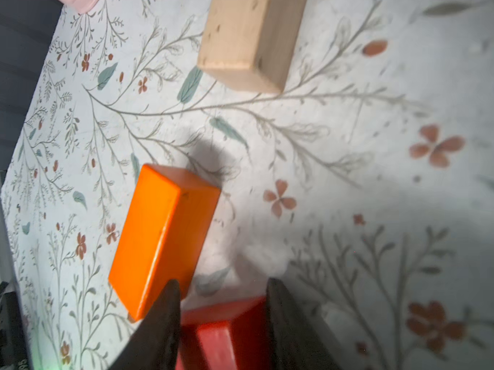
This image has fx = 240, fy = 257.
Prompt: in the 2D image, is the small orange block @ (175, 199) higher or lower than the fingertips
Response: Higher.

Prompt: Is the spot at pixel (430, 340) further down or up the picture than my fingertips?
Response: Down.

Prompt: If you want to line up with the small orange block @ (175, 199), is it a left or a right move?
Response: Left.

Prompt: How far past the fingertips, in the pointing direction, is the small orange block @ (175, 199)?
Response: About 0.02 meters.

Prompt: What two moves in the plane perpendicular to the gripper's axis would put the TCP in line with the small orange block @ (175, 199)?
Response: Left 0.02 meters and up 0.03 meters.

